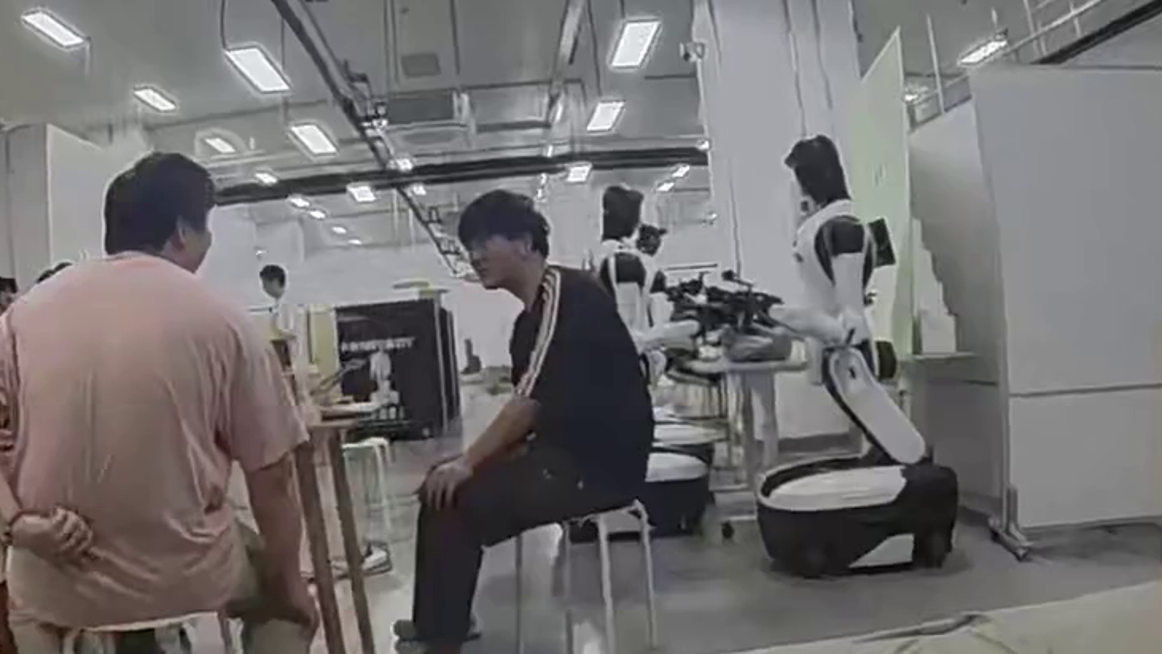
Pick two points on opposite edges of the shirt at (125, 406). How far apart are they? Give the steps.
Actual size ≈ 65.4 cm
Edges: (84, 262), (186, 614)
Apparent size = √((186 - 84)² + (614 - 262)²) = 366 px
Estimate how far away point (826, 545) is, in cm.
290.6
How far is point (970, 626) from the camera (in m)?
1.05
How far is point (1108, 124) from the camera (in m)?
2.71
